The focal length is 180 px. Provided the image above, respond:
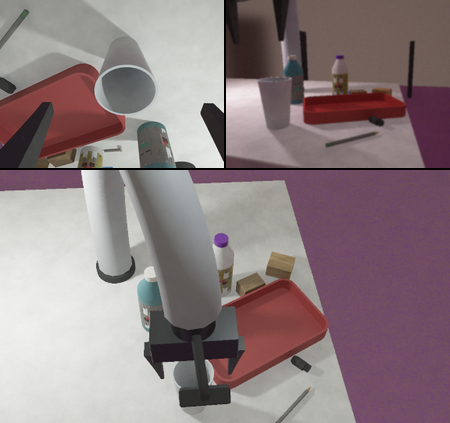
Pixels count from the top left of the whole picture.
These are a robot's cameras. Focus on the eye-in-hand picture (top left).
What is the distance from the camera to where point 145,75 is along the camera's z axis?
26.1 centimetres

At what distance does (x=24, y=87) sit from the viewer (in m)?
0.365

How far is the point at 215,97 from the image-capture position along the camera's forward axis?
0.361 m

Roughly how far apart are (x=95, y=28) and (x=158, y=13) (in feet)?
0.324

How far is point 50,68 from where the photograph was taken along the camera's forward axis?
338 millimetres

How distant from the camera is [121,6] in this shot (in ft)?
0.890

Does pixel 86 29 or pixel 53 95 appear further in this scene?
pixel 53 95

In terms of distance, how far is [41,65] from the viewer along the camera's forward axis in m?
0.334

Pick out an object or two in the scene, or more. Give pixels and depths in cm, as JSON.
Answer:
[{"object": "tray", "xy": [69, 109], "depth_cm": 38.9}, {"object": "cup", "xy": [125, 81], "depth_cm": 28.8}, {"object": "hex key", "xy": [114, 149], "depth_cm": 46.2}, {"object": "pencil", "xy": [13, 27], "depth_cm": 28.8}, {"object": "block", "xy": [62, 158], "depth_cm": 43.5}, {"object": "plug", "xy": [7, 86], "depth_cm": 34.5}]

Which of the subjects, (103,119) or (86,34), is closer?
(86,34)

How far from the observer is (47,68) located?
338 millimetres

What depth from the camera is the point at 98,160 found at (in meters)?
0.438

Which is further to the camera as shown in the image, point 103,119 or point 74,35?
point 103,119

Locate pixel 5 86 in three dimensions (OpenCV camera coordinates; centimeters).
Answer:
(-19.8, 0.5, 34.4)

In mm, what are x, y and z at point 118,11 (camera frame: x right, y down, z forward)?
(10, -109, 275)

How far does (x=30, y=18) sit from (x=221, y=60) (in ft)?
1.056

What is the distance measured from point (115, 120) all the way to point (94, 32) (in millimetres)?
198

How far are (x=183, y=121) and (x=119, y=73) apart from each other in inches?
7.90
